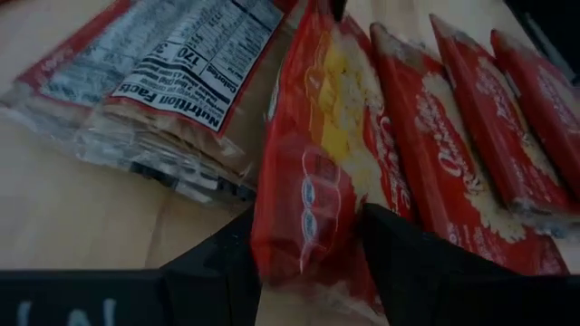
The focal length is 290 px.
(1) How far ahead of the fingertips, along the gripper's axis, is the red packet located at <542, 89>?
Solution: Around 5.2 inches forward.
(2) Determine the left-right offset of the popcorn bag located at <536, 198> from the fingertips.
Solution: Something like 4.8 inches to the right.
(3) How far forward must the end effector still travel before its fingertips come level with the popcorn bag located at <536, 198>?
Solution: It's 1.8 inches.
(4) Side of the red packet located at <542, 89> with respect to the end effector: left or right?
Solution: Hmm, right.
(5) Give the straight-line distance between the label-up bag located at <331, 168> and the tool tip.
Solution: Around 0.8 inches to the label-up bag located at <331, 168>.
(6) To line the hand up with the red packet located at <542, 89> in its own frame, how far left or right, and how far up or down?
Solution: Aligning the claw with the red packet located at <542, 89> in gripper coordinates takes 7.1 inches to the right and 1.4 inches up.
